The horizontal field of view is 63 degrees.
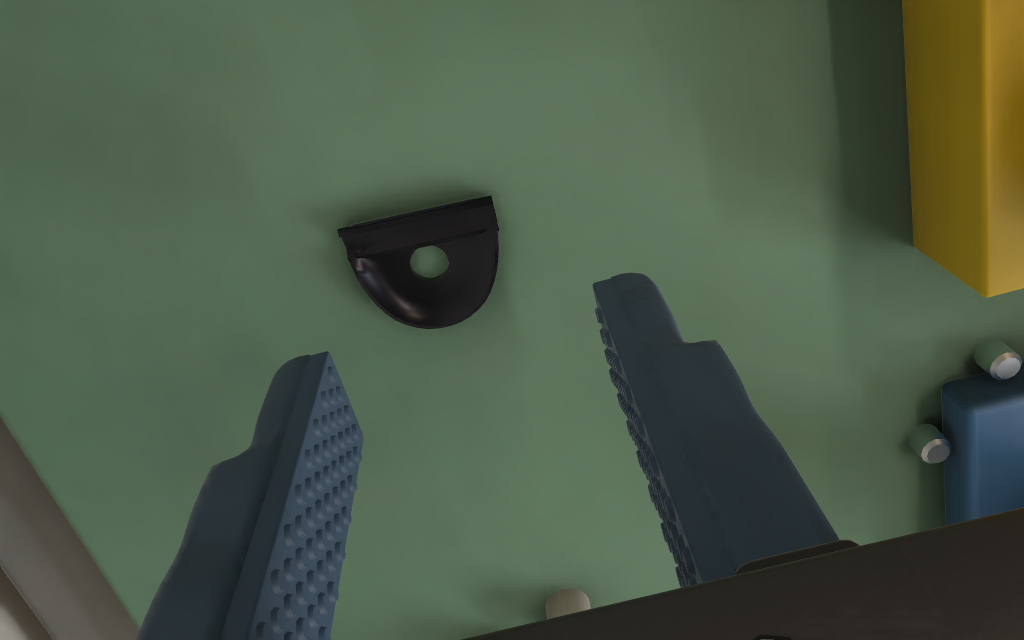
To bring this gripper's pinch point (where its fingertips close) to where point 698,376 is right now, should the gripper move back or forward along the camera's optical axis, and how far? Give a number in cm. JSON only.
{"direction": "back", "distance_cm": 4.2}

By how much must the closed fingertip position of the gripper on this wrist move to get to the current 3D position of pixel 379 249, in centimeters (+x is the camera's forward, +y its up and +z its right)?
(3.5, 2.4, -2.3)

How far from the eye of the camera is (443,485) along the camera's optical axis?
220mm

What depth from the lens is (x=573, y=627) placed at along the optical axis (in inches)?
2.48

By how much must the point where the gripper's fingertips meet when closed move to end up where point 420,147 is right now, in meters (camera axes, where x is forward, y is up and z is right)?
(0.028, 0.045, -0.013)

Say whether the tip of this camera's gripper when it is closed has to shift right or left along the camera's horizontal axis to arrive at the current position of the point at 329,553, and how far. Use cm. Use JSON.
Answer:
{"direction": "left", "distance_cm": 2.0}

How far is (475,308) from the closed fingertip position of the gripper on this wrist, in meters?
0.042

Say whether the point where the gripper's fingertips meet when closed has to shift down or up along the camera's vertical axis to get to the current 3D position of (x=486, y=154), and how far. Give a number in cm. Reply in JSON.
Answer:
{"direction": "up", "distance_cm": 4.4}

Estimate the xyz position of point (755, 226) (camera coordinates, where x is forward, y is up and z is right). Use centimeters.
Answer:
(19.4, 2.2, 5.7)

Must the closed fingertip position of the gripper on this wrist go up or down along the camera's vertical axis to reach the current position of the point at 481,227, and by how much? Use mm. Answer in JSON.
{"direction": "up", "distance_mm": 28}

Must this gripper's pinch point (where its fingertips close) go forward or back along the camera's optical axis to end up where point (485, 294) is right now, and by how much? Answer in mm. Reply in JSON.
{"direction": "forward", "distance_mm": 39}

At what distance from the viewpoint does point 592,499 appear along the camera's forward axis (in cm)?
22.6

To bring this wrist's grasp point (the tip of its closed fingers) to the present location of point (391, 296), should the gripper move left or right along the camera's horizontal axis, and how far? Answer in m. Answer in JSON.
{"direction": "left", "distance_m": 0.021}

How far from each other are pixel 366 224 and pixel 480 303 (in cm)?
3.2

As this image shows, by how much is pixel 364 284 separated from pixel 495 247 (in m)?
0.031

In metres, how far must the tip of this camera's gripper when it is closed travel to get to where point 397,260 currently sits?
0.047

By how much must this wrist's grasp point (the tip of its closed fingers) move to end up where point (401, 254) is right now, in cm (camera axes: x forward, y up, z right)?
(3.7, 2.3, -1.8)

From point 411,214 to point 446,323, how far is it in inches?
1.09

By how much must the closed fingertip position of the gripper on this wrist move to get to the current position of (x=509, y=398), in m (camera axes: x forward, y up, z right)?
(0.057, -0.012, 0.006)

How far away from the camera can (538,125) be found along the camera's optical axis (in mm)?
180
